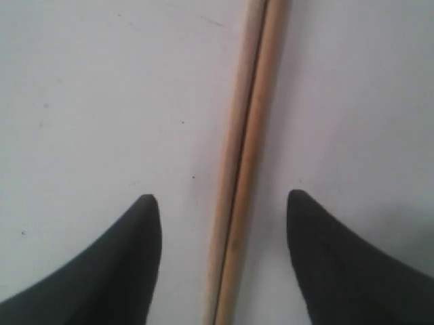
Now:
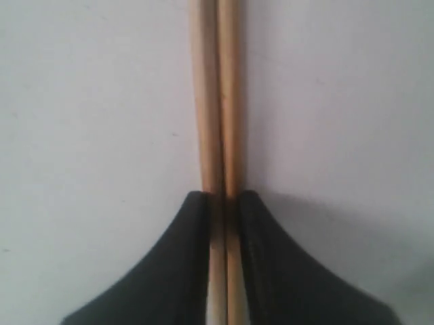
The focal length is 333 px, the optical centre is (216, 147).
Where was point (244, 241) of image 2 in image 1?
on the gripper
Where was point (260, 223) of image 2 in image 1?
on the gripper
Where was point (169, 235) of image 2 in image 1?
on the gripper
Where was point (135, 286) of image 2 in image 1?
on the gripper
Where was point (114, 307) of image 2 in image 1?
on the gripper
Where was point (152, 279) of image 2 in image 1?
on the gripper
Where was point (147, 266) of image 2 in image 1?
on the gripper
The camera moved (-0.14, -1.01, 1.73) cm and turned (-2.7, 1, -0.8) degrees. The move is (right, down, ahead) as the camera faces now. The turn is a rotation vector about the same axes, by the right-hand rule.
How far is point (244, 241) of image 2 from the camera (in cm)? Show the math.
Same point in image 1: it moves with the camera, so can't triangulate
Depth ≈ 9.2 cm
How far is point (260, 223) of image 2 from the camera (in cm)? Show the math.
Same point in image 1: it moves with the camera, so can't triangulate
Depth ≈ 10.4 cm
